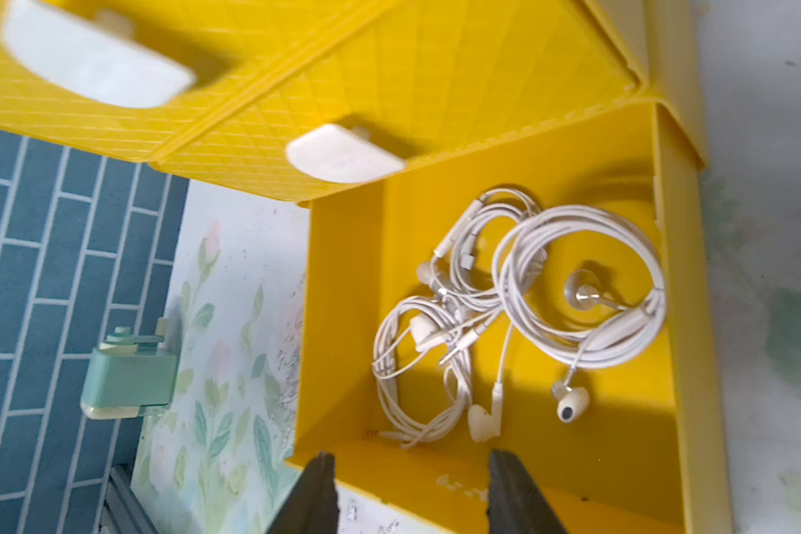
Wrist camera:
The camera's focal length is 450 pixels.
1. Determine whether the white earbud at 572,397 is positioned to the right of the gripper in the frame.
Yep
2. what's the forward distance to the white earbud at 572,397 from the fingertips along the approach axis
About 0.077 metres
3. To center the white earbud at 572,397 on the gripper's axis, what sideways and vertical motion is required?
0.073 metres right, then 0.062 metres down
